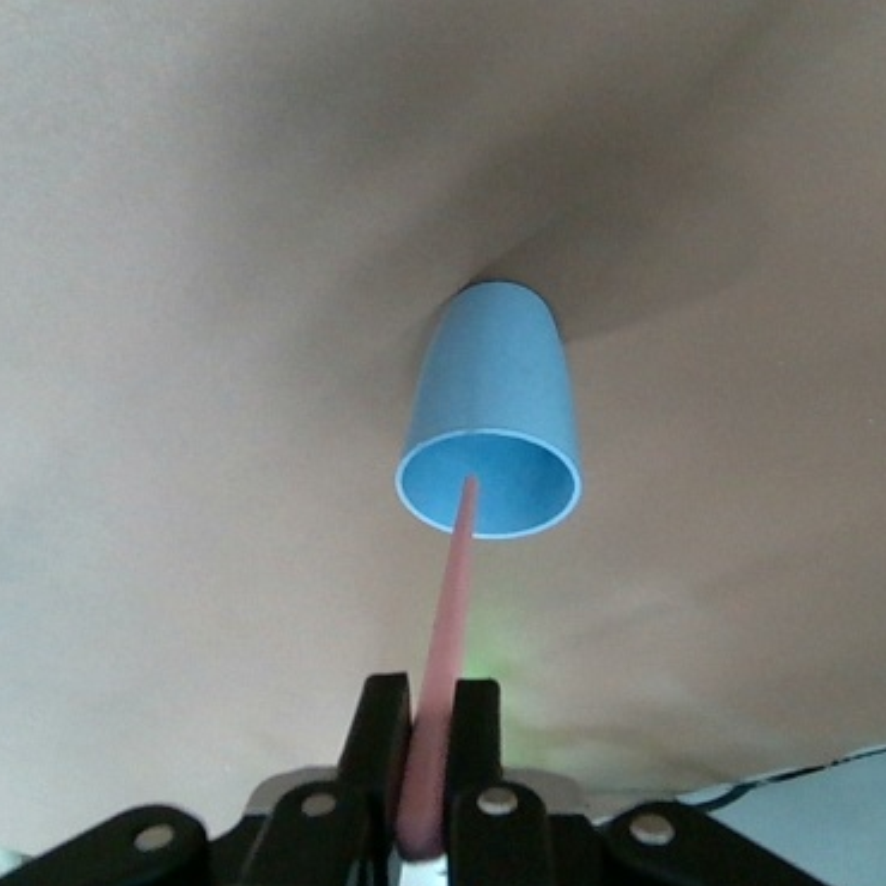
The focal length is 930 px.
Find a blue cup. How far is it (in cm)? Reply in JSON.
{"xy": [496, 393], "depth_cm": 37.7}
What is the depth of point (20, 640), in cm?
75.2
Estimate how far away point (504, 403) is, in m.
0.373
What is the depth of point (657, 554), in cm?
61.1
